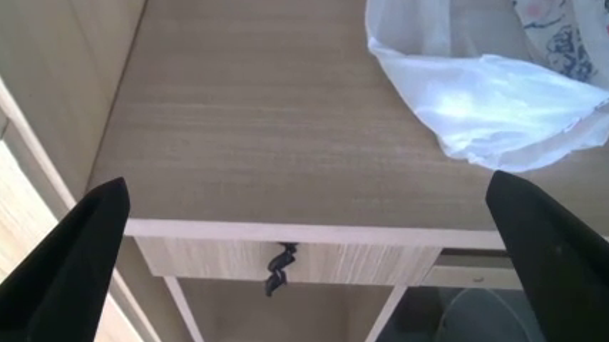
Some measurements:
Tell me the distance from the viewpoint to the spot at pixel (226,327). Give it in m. ~0.90 m.
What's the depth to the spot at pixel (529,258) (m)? ~0.11 m.
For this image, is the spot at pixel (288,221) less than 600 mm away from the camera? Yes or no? Yes.
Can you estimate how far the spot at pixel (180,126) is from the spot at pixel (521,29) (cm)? ~38 cm.
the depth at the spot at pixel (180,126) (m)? ~0.44 m.
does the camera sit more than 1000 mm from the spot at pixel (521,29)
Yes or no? No.
